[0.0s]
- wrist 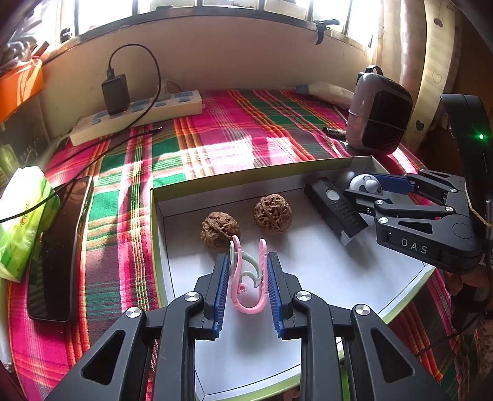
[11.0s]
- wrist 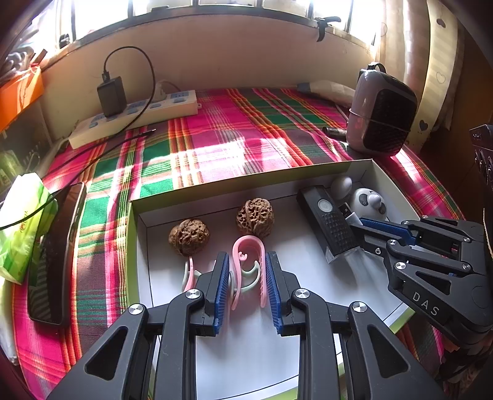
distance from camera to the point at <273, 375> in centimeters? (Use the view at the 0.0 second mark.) 8.3 centimetres.
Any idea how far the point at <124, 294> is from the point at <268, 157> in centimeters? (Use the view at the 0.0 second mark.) 20.4 centimetres.
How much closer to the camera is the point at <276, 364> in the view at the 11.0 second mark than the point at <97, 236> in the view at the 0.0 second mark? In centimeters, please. 4.7 centimetres.
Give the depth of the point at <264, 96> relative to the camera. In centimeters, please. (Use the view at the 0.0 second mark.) 40.5 centimetres.
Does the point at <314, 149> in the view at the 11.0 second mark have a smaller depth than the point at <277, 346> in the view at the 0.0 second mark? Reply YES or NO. NO.
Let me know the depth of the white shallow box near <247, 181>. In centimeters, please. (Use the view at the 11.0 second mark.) 14.4 centimetres.
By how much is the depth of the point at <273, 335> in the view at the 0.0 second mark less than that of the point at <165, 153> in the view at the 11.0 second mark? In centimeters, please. 10.6 centimetres.
